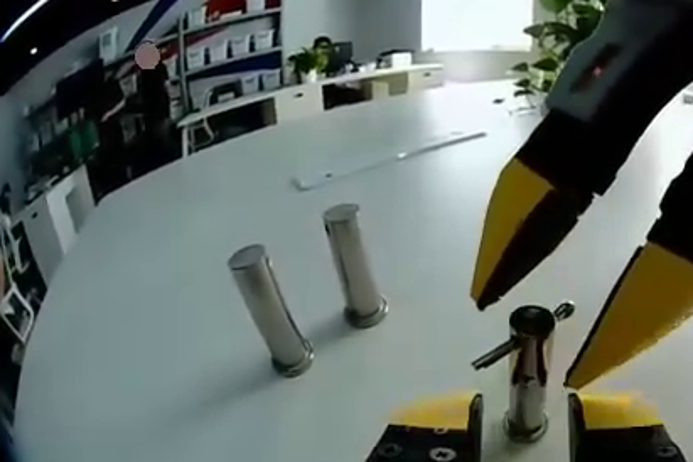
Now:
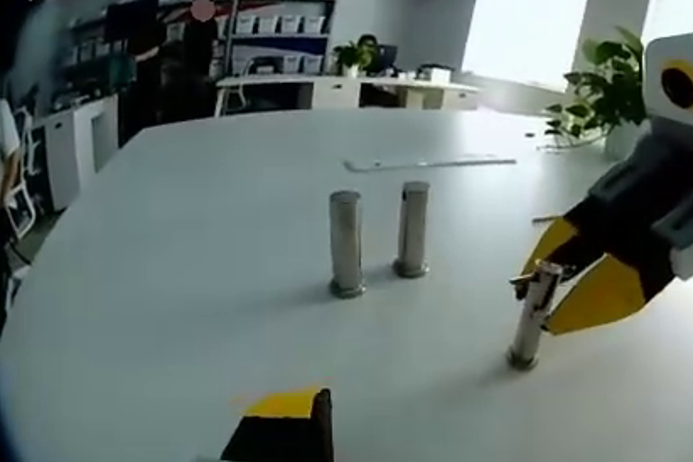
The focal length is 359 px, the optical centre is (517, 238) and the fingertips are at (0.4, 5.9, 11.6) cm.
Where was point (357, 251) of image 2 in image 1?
[285, 316]
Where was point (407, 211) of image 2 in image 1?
[337, 245]
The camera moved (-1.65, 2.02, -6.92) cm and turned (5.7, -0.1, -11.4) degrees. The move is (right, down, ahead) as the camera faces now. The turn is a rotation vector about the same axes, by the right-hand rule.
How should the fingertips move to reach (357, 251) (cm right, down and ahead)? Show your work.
Same point in image 1: (285, 316)
Lens distortion: too large to triangulate
Estimated depth ≈ 20.4 cm
Right of the camera ≈ -9.8 cm
Down from the camera ≈ 0.8 cm
Offset = (right, down, depth) − fingertips = (-9.8, 0.8, 20.4) − (0.4, 5.9, 11.6) = (-10.2, -5.1, 8.8) cm
Between the fingers? no
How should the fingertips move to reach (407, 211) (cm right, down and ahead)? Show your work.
Same point in image 1: (337, 245)
Lens distortion: too large to triangulate
Estimated depth ≈ 22.8 cm
Right of the camera ≈ -7.3 cm
Down from the camera ≈ -1.8 cm
Offset = (right, down, depth) − fingertips = (-7.3, -1.8, 22.8) − (0.4, 5.9, 11.6) = (-7.7, -7.7, 11.2) cm
Between the fingers? no
